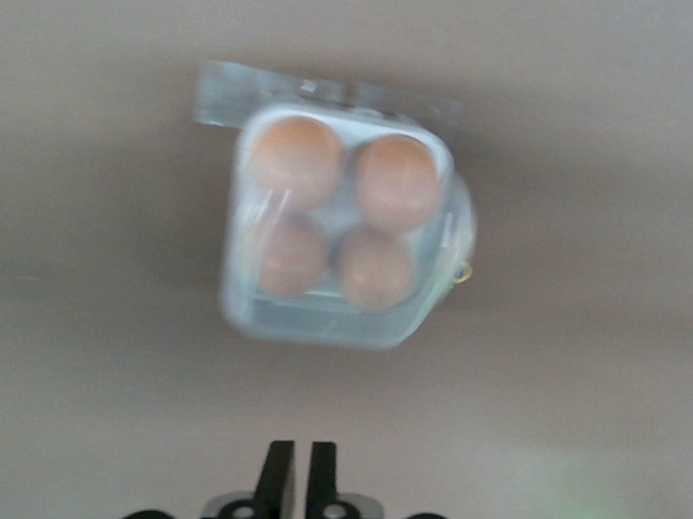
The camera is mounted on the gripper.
1. If I'm looking through this camera, how far away is the box @ (339,238), in cm? Roughly is fine. Reply in plain English. Not visible? Then just say "skip".
Roughly 26 centimeters.
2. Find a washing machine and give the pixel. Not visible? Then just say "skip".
skip
3. Is it the case that the spot at (129,411) is closer to the camera than the spot at (333,42)?
No
